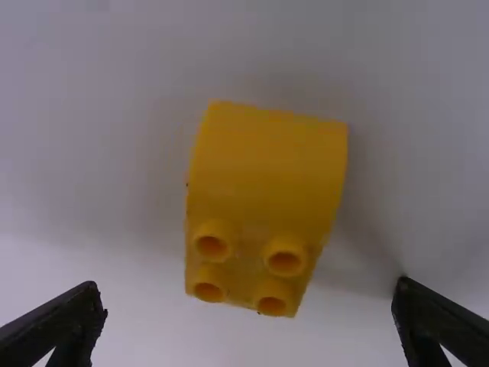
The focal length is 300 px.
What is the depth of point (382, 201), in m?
0.078
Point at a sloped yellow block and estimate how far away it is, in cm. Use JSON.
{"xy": [263, 184], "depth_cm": 6.0}
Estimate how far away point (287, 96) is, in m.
0.067
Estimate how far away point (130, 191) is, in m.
0.090
